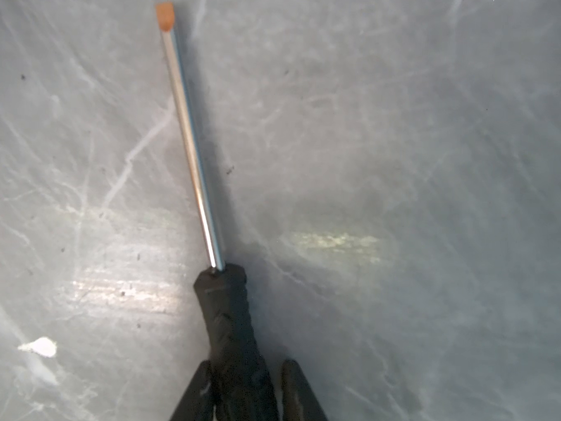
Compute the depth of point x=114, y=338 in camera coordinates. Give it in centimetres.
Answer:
about 8.7 centimetres
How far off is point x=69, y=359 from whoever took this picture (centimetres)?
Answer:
about 8.7 centimetres
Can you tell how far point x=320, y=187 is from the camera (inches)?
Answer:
about 3.3 inches
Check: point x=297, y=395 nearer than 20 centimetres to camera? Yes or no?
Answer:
yes
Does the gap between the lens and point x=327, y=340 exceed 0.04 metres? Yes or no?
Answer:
yes
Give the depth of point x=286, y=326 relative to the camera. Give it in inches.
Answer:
about 3.6 inches
